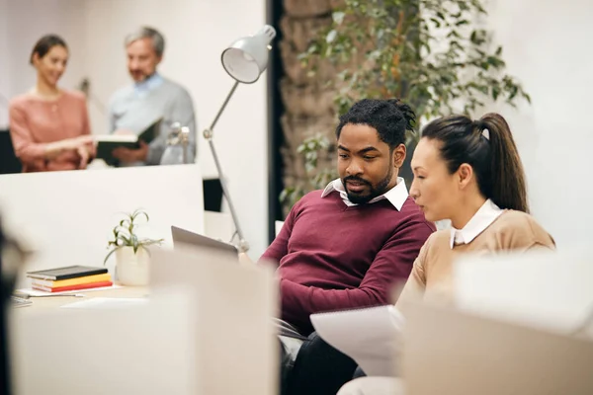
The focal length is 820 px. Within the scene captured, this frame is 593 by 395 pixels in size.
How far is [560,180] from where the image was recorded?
143 inches

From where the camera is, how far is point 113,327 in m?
1.07

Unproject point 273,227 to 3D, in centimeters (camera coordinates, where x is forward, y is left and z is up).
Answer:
(507, 14, -19)

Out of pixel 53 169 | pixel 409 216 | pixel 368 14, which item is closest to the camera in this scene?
pixel 409 216

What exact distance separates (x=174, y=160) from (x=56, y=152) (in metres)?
0.70

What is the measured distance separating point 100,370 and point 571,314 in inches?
26.4

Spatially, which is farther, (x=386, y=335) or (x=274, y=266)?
(x=274, y=266)

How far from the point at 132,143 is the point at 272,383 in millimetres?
3399

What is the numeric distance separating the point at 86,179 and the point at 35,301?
23.8 inches

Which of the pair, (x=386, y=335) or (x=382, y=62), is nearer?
(x=386, y=335)

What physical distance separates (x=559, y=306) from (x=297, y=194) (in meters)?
3.11

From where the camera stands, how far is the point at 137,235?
2971 mm

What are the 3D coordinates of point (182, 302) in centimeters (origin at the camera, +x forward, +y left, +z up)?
(107, 15, -14)

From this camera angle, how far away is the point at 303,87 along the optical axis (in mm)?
5219

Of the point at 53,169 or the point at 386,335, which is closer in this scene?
the point at 386,335

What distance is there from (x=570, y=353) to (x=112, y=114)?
4.65m

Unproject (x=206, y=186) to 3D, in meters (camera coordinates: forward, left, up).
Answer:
(5.00, 0.55, 0.07)

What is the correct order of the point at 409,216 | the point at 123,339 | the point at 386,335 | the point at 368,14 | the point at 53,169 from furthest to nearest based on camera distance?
1. the point at 53,169
2. the point at 368,14
3. the point at 409,216
4. the point at 386,335
5. the point at 123,339

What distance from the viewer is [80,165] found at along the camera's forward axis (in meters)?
4.76

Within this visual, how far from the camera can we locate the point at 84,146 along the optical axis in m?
4.70

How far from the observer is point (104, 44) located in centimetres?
643

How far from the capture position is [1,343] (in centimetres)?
86

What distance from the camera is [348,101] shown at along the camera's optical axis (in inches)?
148
